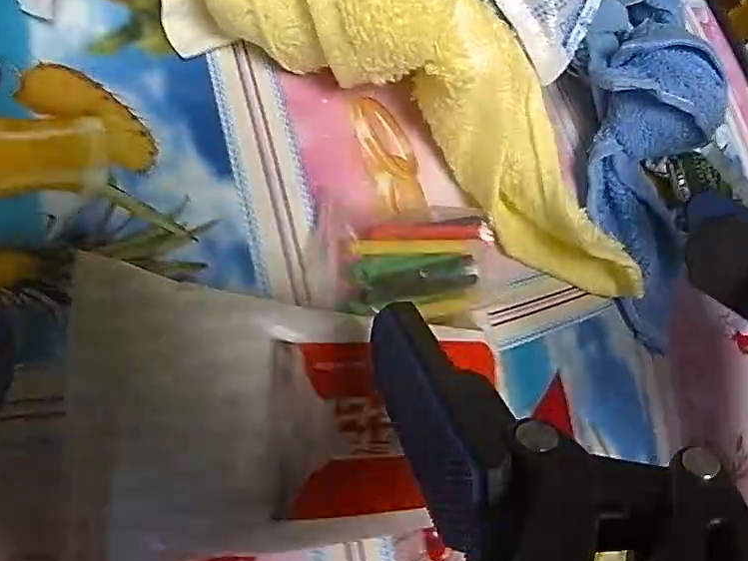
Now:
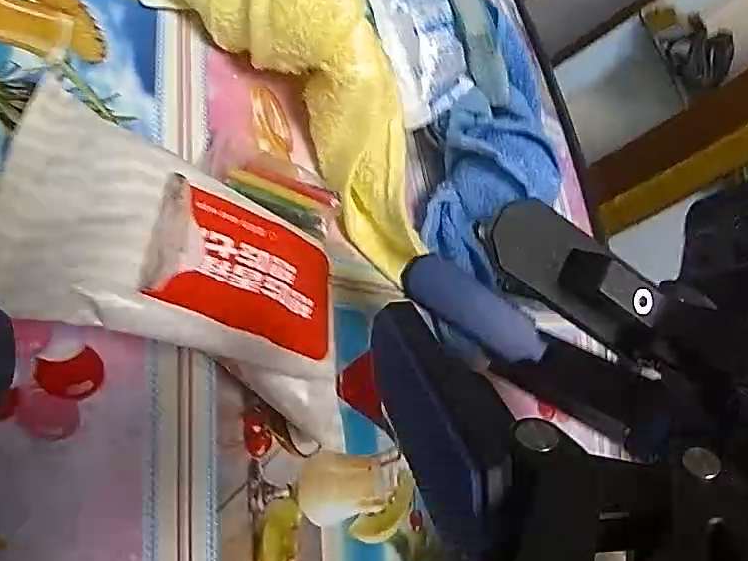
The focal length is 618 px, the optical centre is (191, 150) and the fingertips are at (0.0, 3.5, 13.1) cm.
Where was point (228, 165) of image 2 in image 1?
[347, 236]
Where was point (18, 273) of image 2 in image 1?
[127, 533]
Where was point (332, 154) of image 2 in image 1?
[467, 162]
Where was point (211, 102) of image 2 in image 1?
[304, 151]
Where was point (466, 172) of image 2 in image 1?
[622, 113]
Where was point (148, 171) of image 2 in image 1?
[243, 352]
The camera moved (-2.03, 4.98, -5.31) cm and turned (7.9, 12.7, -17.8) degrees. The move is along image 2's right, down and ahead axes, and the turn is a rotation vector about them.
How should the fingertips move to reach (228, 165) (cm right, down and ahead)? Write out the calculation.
Match in image 1: (347, 236)
Lens distortion: small
Without the rotation = (347, 236) rotated by (-7.9, -12.7, 17.8) degrees = (165, 344)
Disparity in y = 344 - 165 = 179 px
Pixels from centre = 344 - 150 = 194 px
Depth = (focal length × move down - pixels from centre × move ahead) / disparity = (618 × 4.98 - 194 × (-5.31)) / 179 = (3077.64 - (-1030.14)) / 179 = 4107.78 / 179 = 22.9 cm
Right of the camera = (x - centre x) × depth / focal length = (228 - 191) × 22.9 / 618 = 1.4 cm
Down from the camera = (y - centre y) × depth / focal length = (165 - 150) × 22.9 / 618 = 0.6 cm
Offset = (right, down, depth) - fingertips = (1.4, 0.6, 22.9) - (0.0, 3.5, 13.1) = (1.4, -2.9, 9.8) cm
Between the fingers? no
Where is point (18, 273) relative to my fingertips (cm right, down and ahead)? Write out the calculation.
Match in image 1: (127, 533)
Lens distortion: too large to triangulate
Depth ≈ 14.9 cm
Right of the camera ≈ -4.3 cm
Down from the camera ≈ 3.1 cm
Offset = (right, down, depth) - fingertips = (-4.3, 3.1, 14.9) - (0.0, 3.5, 13.1) = (-4.3, -0.4, 1.8) cm
Between the fingers? no
